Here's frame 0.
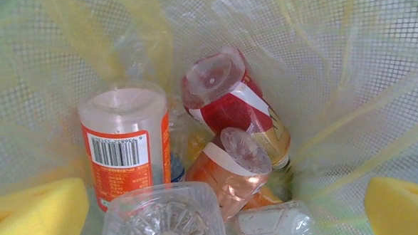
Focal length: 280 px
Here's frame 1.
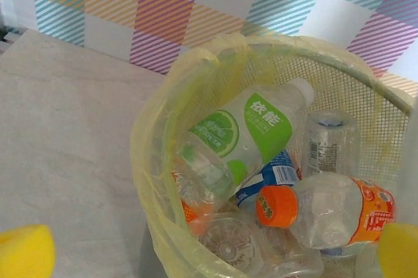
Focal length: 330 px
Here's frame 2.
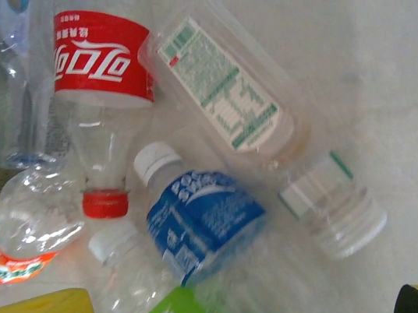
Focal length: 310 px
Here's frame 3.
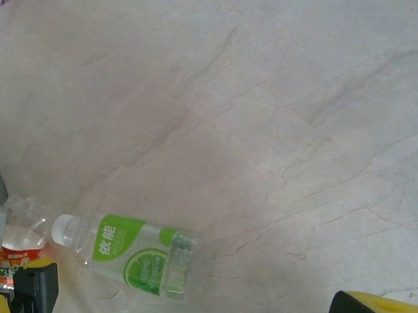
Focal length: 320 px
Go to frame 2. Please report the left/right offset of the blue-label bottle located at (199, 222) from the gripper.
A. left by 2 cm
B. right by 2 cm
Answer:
A
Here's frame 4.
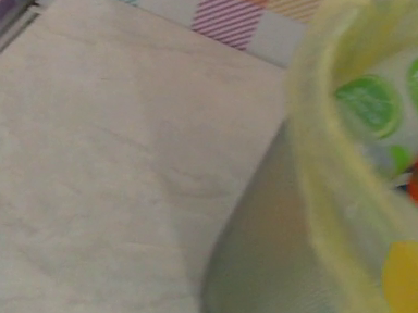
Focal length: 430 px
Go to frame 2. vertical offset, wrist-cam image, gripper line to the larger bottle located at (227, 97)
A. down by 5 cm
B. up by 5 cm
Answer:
B
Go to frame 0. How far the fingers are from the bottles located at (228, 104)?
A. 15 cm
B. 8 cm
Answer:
A
